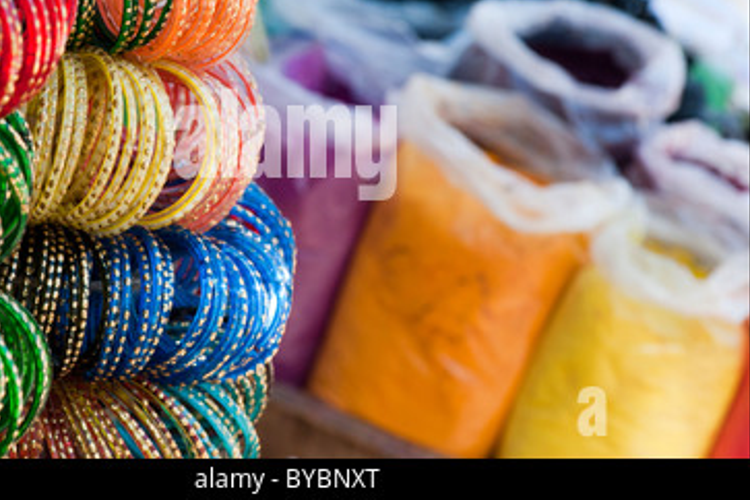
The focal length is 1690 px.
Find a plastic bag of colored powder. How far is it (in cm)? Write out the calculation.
Position in the image: (463, 267)
Edges: (393, 432), (525, 102)
Apparent span = √((525 − 393)² + (432 − 102)²) = 355 px
True span ≈ 24.2 cm
Depth = focal length × true span ÷ apparent span = 1690 × 24.2 ÷ 355 = 115.2 cm
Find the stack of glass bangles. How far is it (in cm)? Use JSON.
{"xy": [160, 296], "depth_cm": 71.5}
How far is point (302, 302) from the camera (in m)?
1.178
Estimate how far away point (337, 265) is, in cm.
118.0
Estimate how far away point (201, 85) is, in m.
0.730
